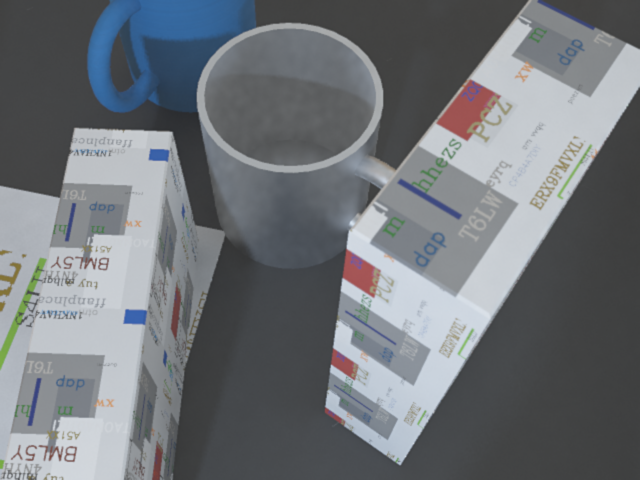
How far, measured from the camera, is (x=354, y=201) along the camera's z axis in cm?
34.2

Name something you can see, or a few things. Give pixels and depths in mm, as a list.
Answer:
- box (469,218): 190 mm

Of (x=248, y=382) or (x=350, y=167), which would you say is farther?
(x=248, y=382)

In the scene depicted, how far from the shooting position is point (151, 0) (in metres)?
0.343

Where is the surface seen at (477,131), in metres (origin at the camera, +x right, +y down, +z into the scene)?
(0.042, -0.029, 0.202)

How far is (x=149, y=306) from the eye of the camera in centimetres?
26.5

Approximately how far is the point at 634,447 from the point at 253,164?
0.209 meters

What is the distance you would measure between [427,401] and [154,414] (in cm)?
10.2

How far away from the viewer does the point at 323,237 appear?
0.352 metres

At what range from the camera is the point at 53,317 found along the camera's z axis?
259 mm

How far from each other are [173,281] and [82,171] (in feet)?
0.188

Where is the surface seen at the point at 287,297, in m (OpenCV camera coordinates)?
(-0.016, 0.028, 0.367)

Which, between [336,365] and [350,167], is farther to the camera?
[350,167]

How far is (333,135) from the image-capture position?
389 mm

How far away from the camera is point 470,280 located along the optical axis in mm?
183

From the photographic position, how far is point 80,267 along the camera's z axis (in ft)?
0.879

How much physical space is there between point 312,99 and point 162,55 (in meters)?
0.077

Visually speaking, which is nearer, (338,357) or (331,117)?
(338,357)
